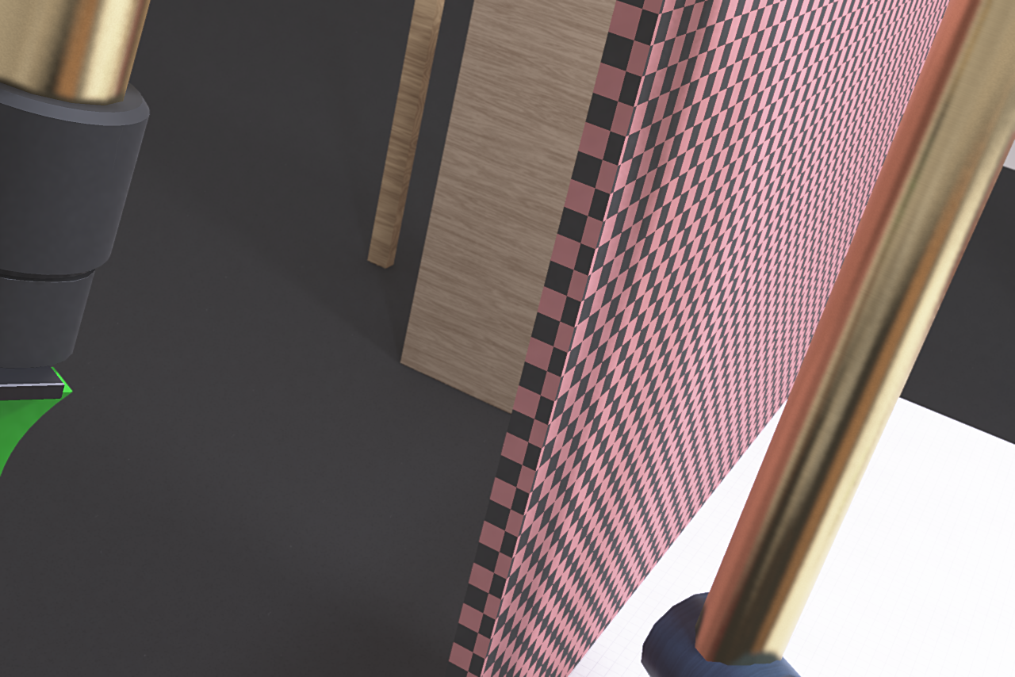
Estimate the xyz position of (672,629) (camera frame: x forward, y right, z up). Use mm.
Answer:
(746, 95, -167)

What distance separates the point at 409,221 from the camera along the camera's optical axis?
3319 mm

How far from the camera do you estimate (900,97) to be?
4.122 ft

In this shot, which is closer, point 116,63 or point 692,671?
point 116,63

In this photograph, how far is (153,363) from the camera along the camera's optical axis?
2439mm

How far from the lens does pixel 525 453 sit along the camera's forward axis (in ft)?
2.112

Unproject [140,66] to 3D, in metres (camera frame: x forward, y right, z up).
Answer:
(3.937, -1.113, 0.825)

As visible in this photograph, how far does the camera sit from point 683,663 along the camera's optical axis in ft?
2.398

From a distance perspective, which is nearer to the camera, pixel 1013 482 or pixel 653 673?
pixel 653 673

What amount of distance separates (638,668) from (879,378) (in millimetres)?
386

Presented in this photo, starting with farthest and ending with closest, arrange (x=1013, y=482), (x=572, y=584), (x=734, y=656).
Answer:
(x=1013, y=482) → (x=572, y=584) → (x=734, y=656)

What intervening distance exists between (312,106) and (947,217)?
3511mm

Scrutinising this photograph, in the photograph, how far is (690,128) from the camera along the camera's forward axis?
0.650 meters

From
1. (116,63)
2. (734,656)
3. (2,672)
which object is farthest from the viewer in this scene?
(2,672)

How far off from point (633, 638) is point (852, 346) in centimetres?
40.9

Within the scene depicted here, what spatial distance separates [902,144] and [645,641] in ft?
1.066

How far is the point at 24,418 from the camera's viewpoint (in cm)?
42.5

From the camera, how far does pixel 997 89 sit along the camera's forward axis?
574 millimetres

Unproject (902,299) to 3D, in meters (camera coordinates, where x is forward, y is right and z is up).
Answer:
(0.619, 0.188, 0.019)

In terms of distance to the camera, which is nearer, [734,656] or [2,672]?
[734,656]

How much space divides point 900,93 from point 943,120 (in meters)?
0.697

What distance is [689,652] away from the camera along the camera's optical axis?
0.732 meters

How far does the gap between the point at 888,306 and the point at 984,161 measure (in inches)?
3.15
